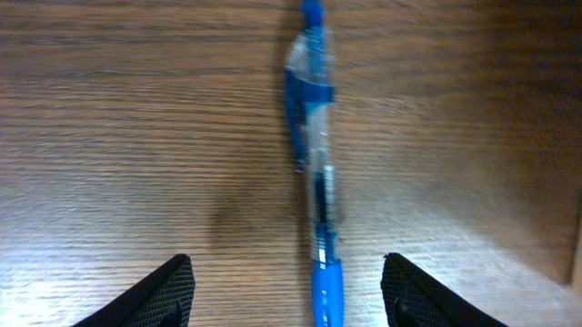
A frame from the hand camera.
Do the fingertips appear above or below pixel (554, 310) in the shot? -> above
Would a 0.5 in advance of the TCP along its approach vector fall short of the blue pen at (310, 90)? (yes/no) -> yes
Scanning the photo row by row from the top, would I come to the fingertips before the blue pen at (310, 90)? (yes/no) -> no
